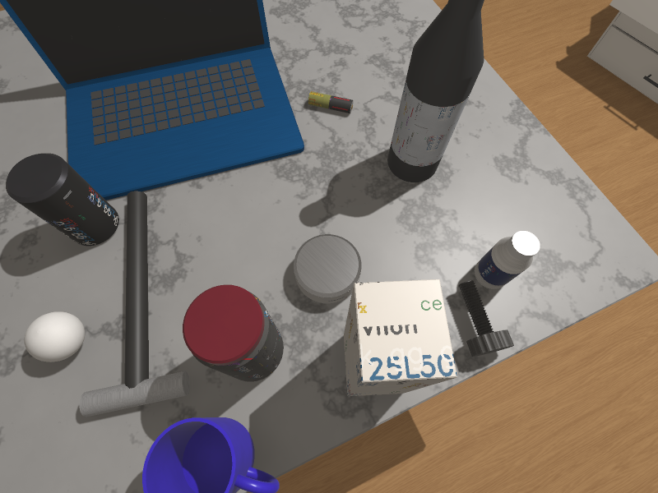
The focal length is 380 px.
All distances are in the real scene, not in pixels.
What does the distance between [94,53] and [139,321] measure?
432 mm

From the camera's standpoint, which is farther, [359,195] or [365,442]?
[365,442]

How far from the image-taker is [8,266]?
1.646 ft

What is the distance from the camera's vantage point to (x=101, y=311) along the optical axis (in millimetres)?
477

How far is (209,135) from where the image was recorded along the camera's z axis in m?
0.578

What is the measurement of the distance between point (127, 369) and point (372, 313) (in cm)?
31.4

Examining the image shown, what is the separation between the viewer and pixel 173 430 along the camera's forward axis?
346mm

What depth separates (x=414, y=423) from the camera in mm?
1098

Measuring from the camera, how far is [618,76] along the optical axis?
1.658 m

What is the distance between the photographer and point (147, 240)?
0.518 metres

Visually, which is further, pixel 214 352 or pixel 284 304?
pixel 284 304

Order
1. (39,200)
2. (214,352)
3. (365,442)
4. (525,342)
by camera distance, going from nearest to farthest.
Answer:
(214,352) < (39,200) < (525,342) < (365,442)

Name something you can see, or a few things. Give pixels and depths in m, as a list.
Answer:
- hammer (136, 330): 0.443 m
- ball (54, 336): 0.413 m
- bolt (482, 324): 0.440 m
- bottle (507, 260): 0.426 m

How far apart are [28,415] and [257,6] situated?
2.092ft

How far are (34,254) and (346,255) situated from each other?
42.2 cm

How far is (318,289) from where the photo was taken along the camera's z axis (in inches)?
17.86

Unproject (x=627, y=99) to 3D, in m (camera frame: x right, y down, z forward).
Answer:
(1.283, -0.633, 1.618)

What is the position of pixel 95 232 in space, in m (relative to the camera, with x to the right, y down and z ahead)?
(-0.303, -0.019, 0.490)
